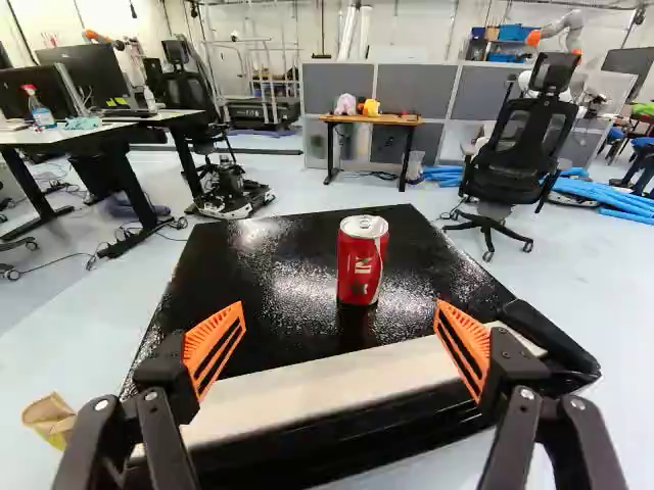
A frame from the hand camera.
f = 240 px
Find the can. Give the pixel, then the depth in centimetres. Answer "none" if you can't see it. (362, 258), 27 centimetres
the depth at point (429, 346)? 27 centimetres
